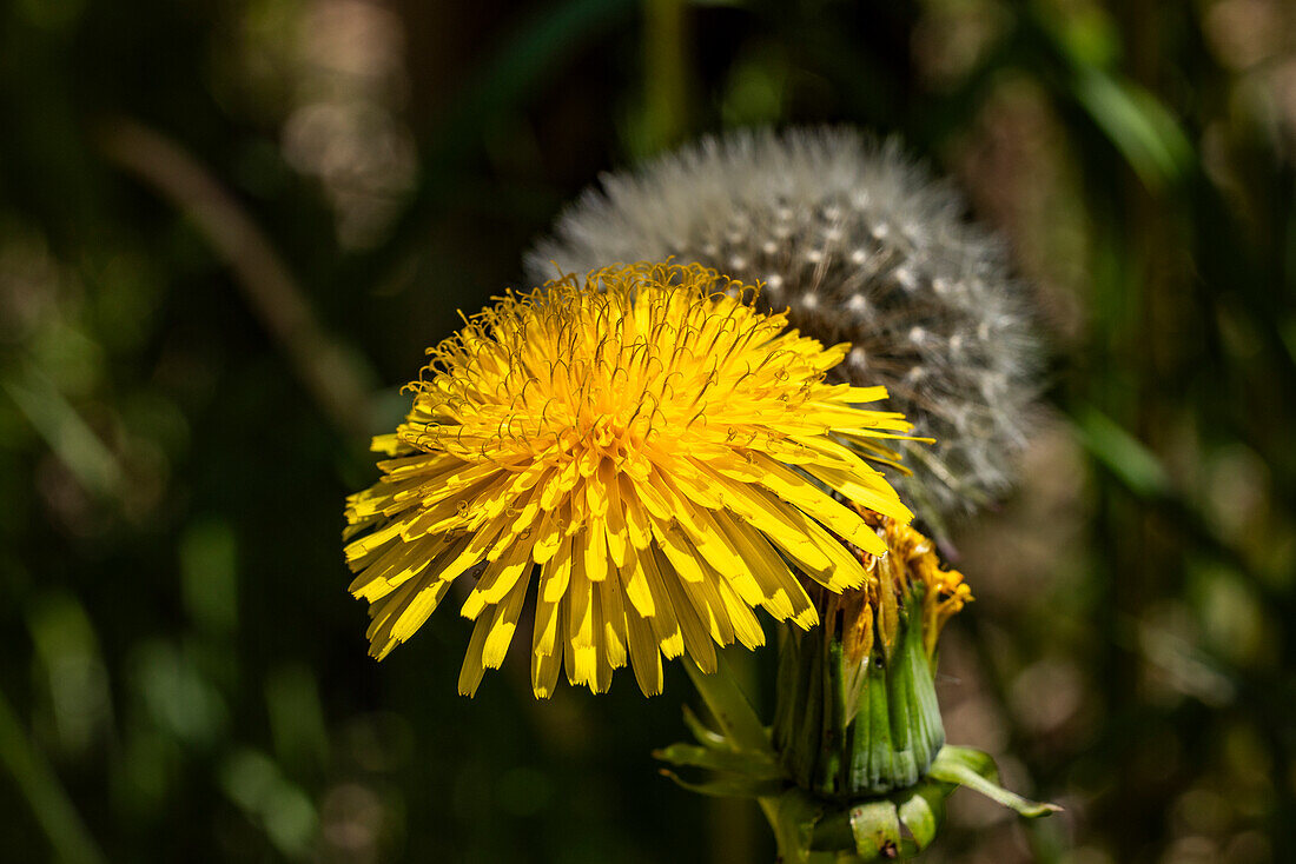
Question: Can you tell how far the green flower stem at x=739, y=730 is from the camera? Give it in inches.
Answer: 3.8 inches

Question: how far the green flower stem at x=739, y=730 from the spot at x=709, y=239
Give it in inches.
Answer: 1.8 inches

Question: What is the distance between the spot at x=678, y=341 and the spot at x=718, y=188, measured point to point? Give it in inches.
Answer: 1.4 inches

